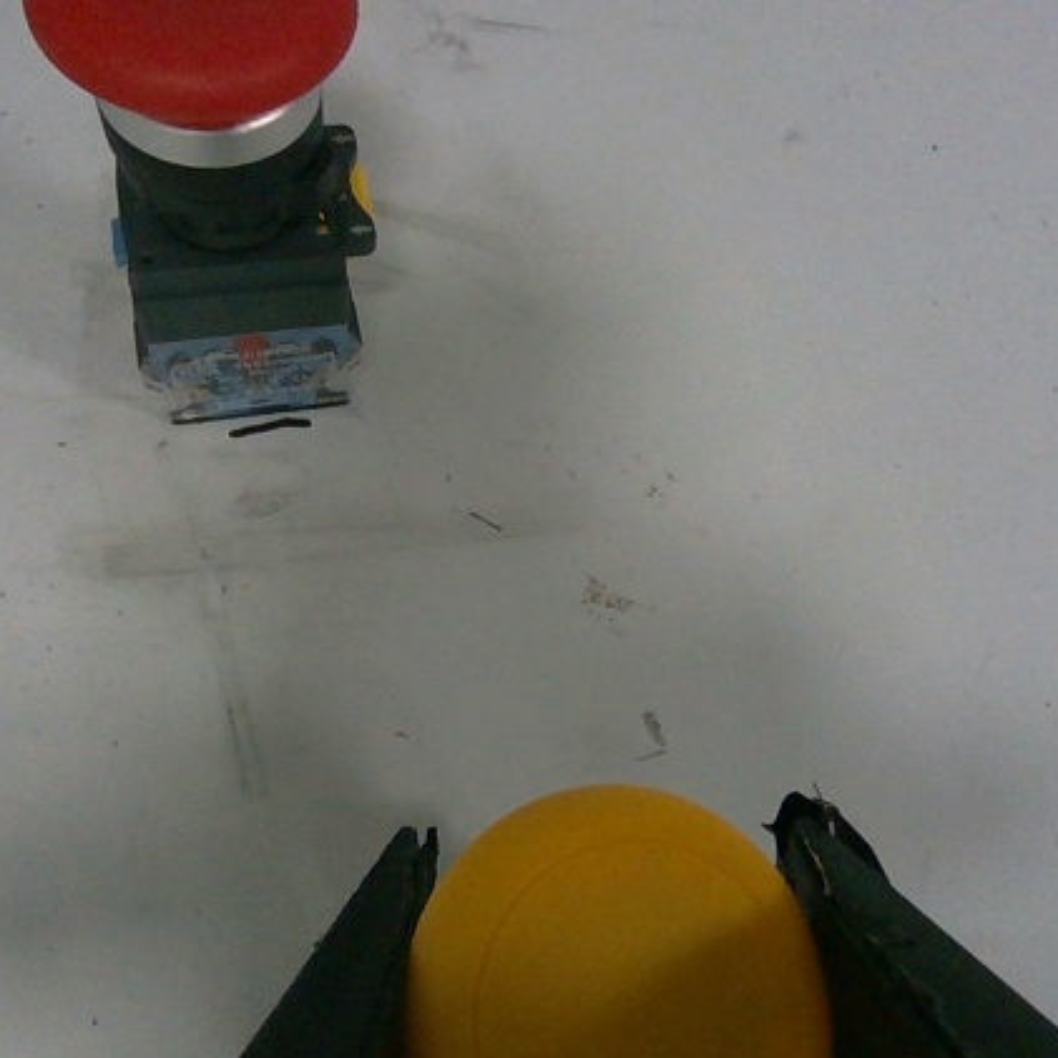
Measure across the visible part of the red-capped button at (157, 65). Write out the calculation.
True size ~ 3.2 cm
Edge pixels: (56, 65), (335, 65)
Apparent size = 335 - 56 = 279 px
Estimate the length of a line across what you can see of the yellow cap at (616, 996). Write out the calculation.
True size ~ 3.4 cm
Edge pixels: (410, 996), (823, 996)
Apparent size = 823 - 410 = 413 px
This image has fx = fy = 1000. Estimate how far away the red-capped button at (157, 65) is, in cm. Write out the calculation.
Depth = focal length * true size / apparent size = 1000 * 3.2 / 279 = 11.5 cm
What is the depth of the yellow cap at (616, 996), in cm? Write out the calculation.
Depth = focal length * true size / apparent size = 1000 * 3.4 / 413 = 8.2 cm
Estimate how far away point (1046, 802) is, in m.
0.176
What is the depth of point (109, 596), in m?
0.167
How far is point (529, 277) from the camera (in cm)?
19.9
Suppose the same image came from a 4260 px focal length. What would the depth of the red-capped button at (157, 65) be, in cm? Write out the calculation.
Depth = focal length * true size / apparent size = 4260 * 3.2 / 279 = 48.9 cm
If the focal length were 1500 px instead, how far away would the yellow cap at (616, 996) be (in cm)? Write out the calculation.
Depth = focal length * true size / apparent size = 1500 * 3.4 / 413 = 12.3 cm
